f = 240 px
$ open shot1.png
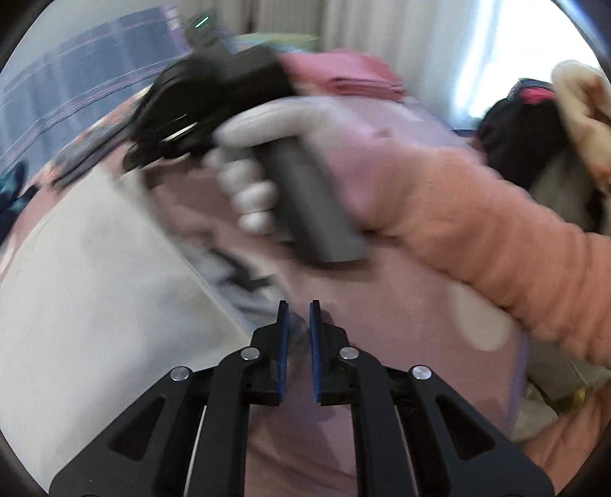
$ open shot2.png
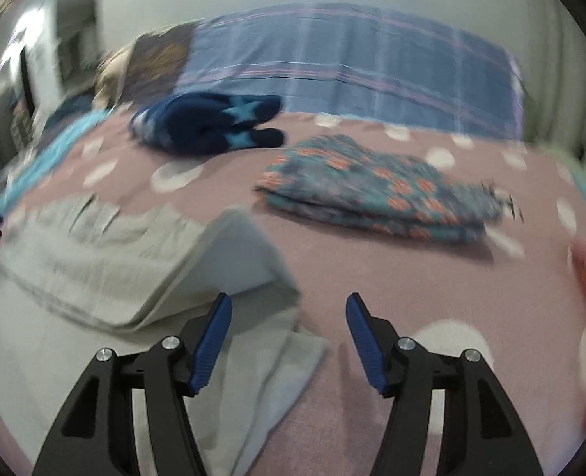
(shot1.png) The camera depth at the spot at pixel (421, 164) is 0.120 m.
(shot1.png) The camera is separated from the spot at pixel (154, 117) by 0.096 m.
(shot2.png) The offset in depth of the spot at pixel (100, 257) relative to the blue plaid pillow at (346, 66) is -0.485 m.
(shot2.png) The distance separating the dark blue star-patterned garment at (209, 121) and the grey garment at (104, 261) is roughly 0.221 m.
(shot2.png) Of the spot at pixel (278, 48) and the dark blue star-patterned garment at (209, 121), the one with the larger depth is the spot at pixel (278, 48).
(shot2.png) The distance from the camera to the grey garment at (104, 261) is 0.161 m.
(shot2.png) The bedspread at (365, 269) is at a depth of 0.161 m.
